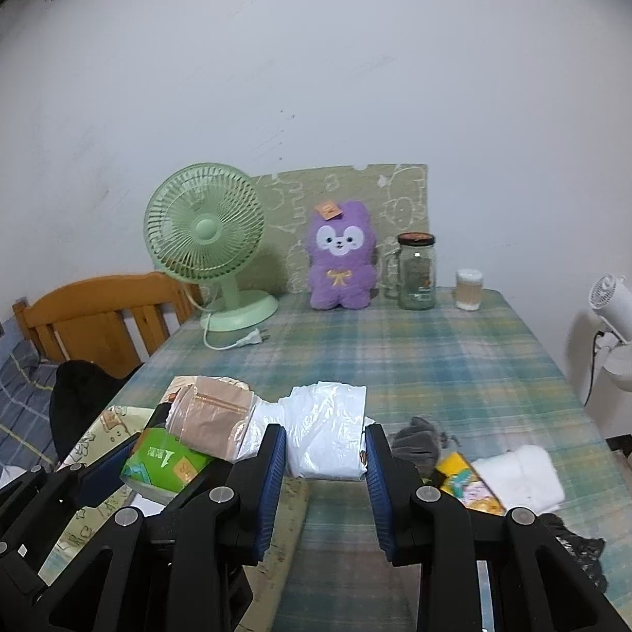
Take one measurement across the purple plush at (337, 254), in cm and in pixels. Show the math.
Real size ≈ 12.0 cm
Endpoints: (310, 255), (371, 254)
Apparent size = √((371 − 310)² + (255 − 254)²) = 61 px
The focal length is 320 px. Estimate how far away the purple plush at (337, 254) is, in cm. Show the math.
Depth = focal length × real size ÷ apparent size = 320 × 12.0 ÷ 61 = 63.0 cm
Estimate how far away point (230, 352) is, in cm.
52.7
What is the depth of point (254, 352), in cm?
51.9
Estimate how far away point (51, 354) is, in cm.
93.2
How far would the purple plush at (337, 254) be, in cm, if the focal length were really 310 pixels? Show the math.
Depth = focal length × real size ÷ apparent size = 310 × 12.0 ÷ 61 = 61.0 cm
